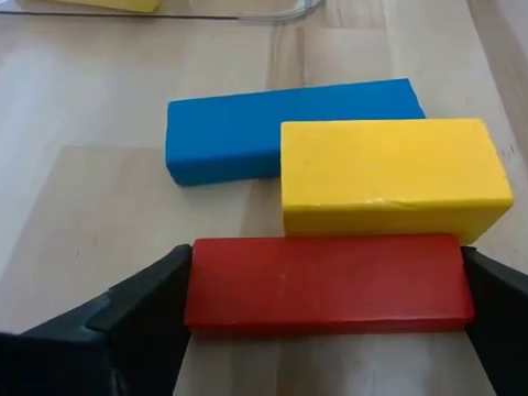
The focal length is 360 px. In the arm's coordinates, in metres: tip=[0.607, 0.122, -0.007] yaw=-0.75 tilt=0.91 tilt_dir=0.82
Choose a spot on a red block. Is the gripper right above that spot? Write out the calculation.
Red block: at (323, 284)
Spot straight below the gripper: (329, 263)
Error right in the image ≈ -0.003 m
Error up in the image ≈ -0.012 m
Image right, in the arm's axes = (cos(yaw), sin(yaw)) = (cos(-0.75), sin(-0.75)) = (0.732, -0.682)
Image up, in the arm's axes = (-sin(yaw), cos(yaw)) = (0.682, 0.732)
Move = error right * image right + error up * image up = -0.003 * (0.732, -0.682) + (-0.012) * (0.682, 0.732) = (-0.010, -0.007) m
Goal = tip + move = (0.607, 0.122) + (-0.010, -0.007) = (0.597, 0.115) m
Length of the move = sqrt((-0.010)^2 + (-0.007)^2) = 0.012 m
Lined up (within 0.02 m)? 0.012 < 0.02, so yes
